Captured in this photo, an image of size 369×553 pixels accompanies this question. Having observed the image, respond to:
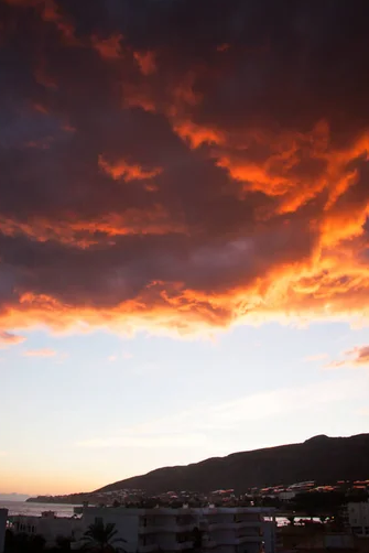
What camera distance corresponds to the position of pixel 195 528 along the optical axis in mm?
63581

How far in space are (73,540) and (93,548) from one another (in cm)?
906

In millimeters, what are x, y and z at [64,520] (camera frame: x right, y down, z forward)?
(-16554, 33730, 67205)

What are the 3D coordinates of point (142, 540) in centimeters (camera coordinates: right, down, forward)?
(-493, 3114, 5735)

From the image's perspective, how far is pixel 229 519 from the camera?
2758 inches

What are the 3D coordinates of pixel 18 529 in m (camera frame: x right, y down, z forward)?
(-24.83, 37.84, 72.79)

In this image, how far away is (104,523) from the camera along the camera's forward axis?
57.9 m

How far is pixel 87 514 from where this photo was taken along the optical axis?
59.8m

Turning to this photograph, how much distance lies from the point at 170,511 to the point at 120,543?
737 centimetres

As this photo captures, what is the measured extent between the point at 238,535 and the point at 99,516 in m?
22.5

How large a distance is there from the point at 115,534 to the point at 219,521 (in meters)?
19.3

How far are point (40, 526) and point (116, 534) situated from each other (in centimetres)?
1748

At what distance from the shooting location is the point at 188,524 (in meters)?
63.2

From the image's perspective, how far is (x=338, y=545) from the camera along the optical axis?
3139 inches

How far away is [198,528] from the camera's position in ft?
211

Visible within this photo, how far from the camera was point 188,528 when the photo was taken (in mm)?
62865

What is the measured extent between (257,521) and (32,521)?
32815 mm

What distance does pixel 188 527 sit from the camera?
2475 inches
